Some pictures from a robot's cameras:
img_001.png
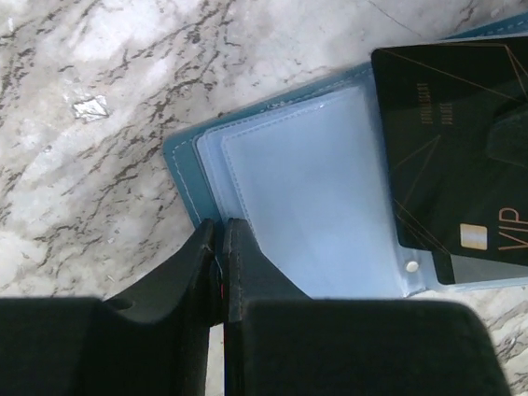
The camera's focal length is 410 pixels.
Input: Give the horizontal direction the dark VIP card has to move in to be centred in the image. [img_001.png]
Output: Left.
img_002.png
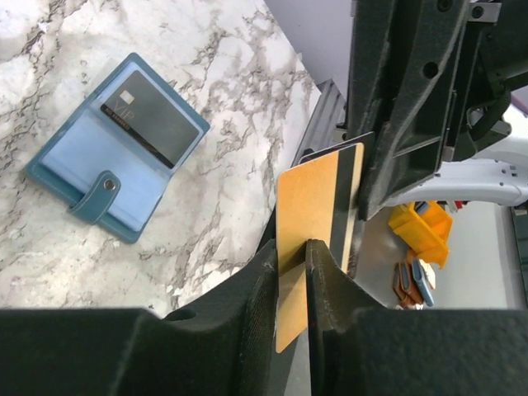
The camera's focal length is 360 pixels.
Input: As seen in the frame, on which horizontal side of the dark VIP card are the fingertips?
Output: Right.
